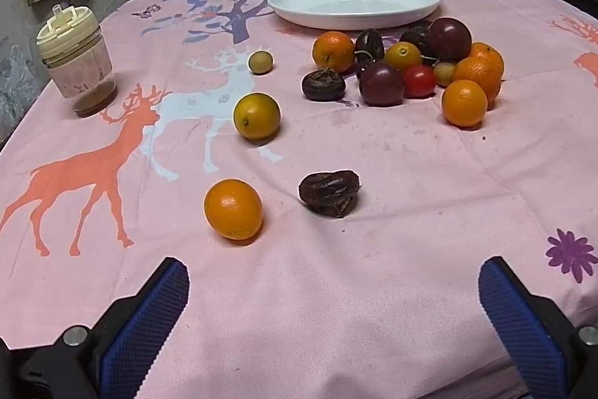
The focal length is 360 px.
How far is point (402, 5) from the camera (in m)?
0.50
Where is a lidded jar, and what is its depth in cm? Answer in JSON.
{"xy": [76, 60], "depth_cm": 30.7}
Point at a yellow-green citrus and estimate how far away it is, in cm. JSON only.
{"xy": [256, 116], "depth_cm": 26.4}
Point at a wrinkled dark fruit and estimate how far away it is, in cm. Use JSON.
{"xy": [330, 191], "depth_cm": 20.9}
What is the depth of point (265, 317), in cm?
15.8
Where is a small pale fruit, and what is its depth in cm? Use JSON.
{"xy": [259, 61], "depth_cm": 36.3}
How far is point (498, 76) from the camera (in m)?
0.27
